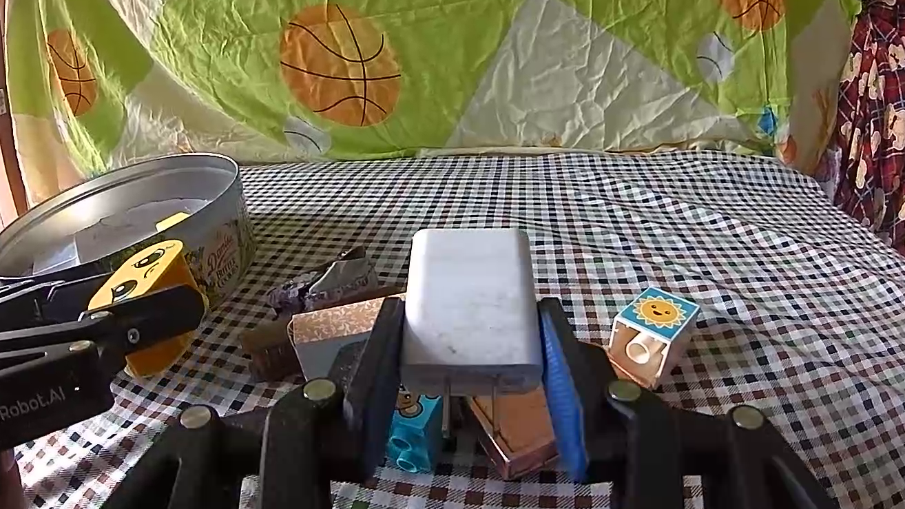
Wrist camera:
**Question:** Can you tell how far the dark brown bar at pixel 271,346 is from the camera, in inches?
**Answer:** Looks like 7.3 in.

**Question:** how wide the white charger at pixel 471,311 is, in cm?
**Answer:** Maybe 3.6 cm.

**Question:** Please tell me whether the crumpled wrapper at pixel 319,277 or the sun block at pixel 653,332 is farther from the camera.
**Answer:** My answer is the crumpled wrapper.

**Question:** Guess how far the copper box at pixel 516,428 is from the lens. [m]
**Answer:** Looks like 0.146 m.

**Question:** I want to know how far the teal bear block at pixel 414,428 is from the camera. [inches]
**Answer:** Depth: 5.3 in.

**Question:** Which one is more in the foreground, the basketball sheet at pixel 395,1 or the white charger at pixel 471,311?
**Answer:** The white charger is closer to the camera.

